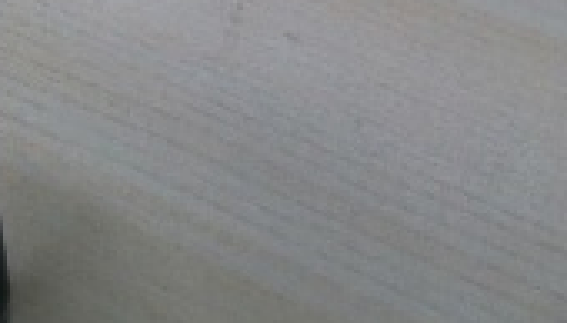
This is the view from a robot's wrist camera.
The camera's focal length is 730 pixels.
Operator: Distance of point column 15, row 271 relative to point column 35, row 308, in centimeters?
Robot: 0.6 cm
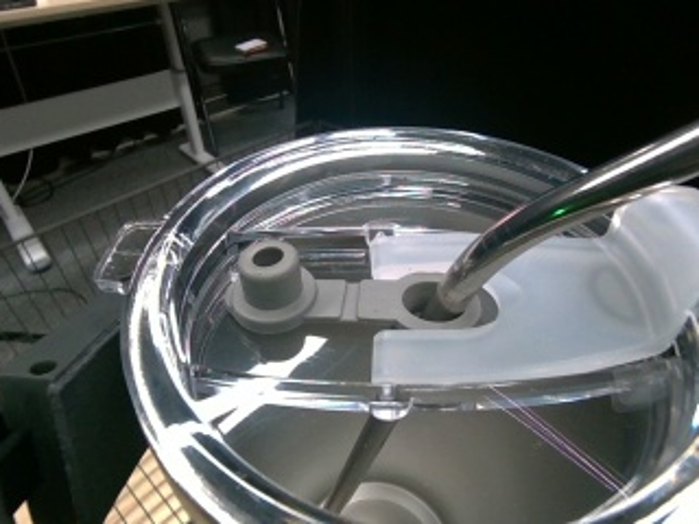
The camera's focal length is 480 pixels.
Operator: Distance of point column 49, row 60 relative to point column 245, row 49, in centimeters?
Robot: 71.4 cm
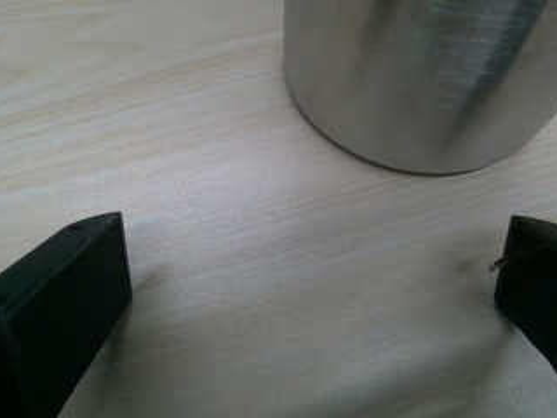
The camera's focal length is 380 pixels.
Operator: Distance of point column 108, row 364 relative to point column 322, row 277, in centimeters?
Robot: 5.5 cm
